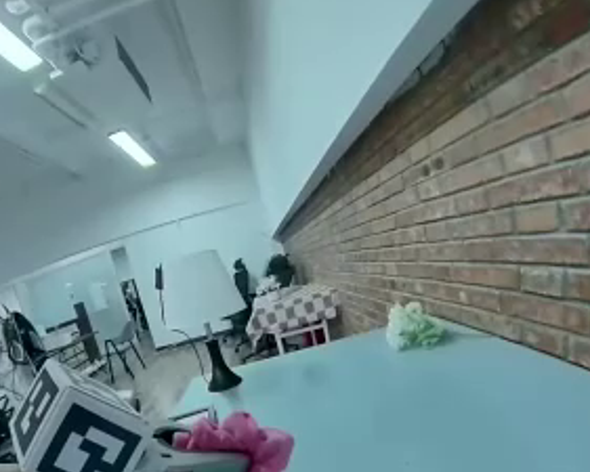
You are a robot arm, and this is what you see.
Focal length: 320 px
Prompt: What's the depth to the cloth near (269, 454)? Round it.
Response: The cloth near (269, 454) sits about 24 centimetres away.

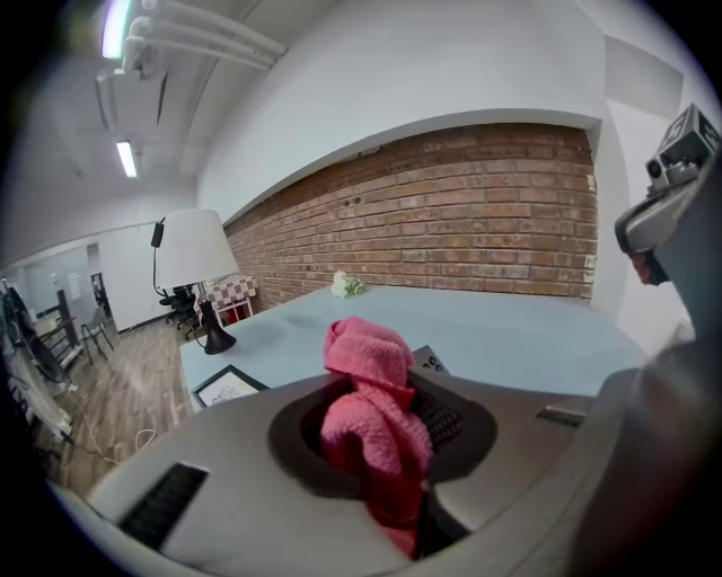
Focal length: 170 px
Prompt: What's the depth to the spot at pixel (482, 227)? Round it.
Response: The spot at pixel (482, 227) sits about 56 centimetres away.

